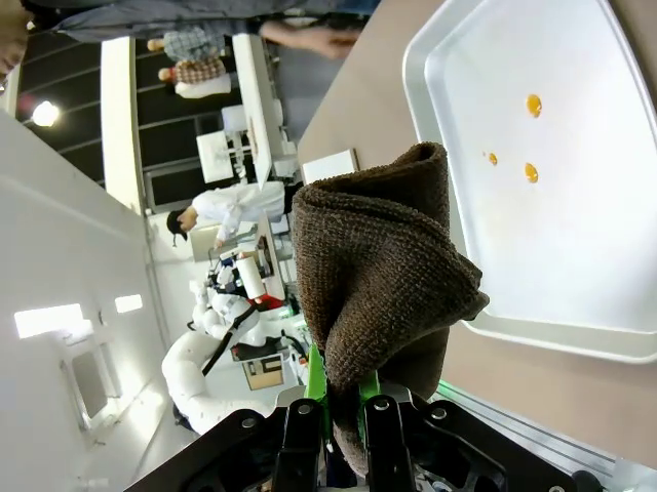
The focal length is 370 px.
Q: how far between the cloth at (380,257) and the surface at (164,152)
Report lengths in meters.
A: 6.37 meters.
Q: Estimate the extra distance from the camera to the surface at (153,101) compared with the cloth at (380,257). Report lengths in meters.
A: 5.31 meters.
Q: What distance separates the surface at (145,121) from the camera? Report lengths in meters.
A: 5.43 meters.
Q: What's the distance to the surface at (373,375) from the camera position? Report lengths in meters.
A: 0.12 meters.
Q: From where this photo was taken, how far away is the surface at (164,152)? Report lengths in meters.
A: 5.63 meters.
Q: What's the depth of the surface at (584,185) in this frame? Report lengths in meters.
A: 0.25 meters.
Q: how far away is the surface at (585,205) from the camera in this shot
Report lengths in meters.
A: 0.25 meters.
Q: From the surface at (584,185), how far is the surface at (373,375)? Report lengths in meters.
A: 0.25 meters.
